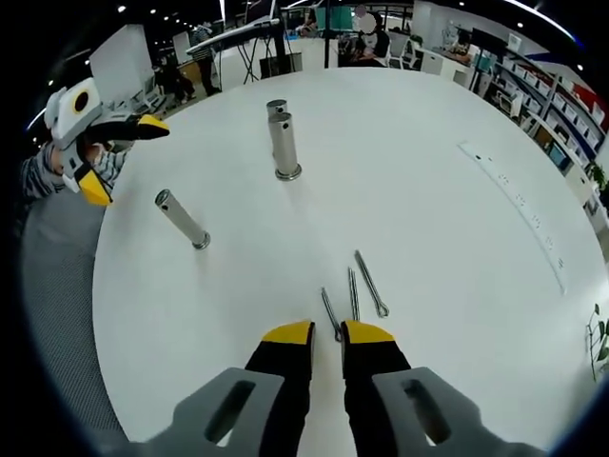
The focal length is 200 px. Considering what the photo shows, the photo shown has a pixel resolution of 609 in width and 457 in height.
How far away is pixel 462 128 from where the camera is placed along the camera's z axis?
0.27 meters

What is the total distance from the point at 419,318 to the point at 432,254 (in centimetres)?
5.5

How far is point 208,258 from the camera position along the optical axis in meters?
0.15

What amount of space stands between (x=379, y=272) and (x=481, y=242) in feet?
0.39

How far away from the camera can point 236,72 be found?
51.12 inches

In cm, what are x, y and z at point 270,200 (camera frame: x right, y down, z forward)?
(-4.3, -2.9, 17.9)

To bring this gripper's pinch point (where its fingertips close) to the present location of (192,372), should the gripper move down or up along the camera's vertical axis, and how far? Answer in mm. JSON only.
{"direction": "down", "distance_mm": 42}

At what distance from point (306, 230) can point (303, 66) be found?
2038 mm

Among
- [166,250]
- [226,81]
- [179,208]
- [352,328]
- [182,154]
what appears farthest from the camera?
[226,81]

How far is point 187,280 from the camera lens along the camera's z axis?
0.14 m

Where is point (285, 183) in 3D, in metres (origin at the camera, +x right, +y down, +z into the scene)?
(-0.031, -0.048, 0.190)

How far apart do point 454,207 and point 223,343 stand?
0.24 m

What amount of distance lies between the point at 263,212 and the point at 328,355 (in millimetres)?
126

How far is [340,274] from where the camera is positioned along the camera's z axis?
0.14 metres

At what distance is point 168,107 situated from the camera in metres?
2.38

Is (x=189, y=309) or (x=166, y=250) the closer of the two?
(x=189, y=309)

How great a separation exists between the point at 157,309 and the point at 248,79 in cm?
202.0

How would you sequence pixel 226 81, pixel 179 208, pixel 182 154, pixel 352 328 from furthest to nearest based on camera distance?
pixel 226 81 > pixel 182 154 > pixel 179 208 > pixel 352 328

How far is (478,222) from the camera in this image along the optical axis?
162 mm

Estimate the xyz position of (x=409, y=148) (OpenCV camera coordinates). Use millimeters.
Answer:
(117, -107, 222)

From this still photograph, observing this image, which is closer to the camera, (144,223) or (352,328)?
(352,328)

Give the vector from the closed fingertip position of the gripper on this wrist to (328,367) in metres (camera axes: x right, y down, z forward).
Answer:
(0.003, 0.025, -0.018)

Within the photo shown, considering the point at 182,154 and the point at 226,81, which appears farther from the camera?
the point at 226,81

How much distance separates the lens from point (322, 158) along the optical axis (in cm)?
20.9

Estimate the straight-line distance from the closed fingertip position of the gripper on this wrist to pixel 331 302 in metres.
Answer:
0.02

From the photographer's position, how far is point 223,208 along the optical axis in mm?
177

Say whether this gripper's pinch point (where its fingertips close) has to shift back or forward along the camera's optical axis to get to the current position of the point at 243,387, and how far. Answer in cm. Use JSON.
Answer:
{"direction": "back", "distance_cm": 7.6}
